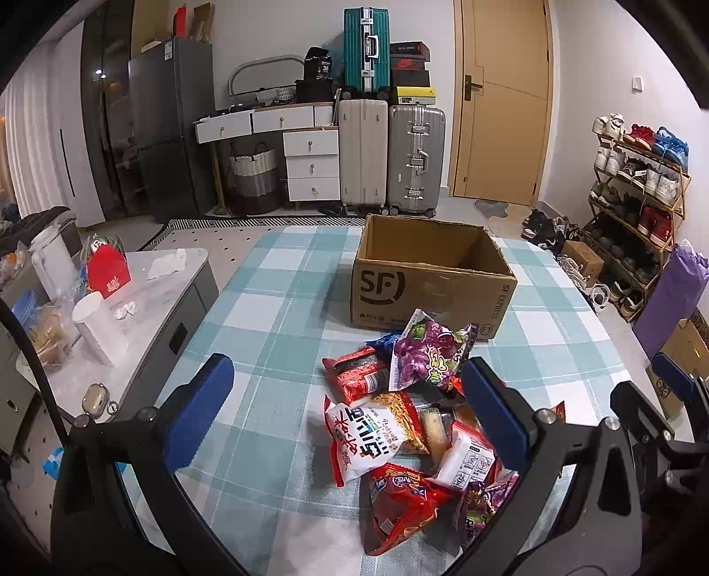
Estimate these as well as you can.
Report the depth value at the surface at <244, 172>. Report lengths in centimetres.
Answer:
162.4 cm
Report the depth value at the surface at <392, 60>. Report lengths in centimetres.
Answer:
133.1 cm
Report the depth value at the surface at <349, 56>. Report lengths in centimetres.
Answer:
123.8 cm
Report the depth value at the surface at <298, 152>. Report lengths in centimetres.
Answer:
157.4 cm
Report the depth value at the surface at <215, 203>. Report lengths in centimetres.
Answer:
189.6 cm
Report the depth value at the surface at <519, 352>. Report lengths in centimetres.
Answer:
32.1 cm
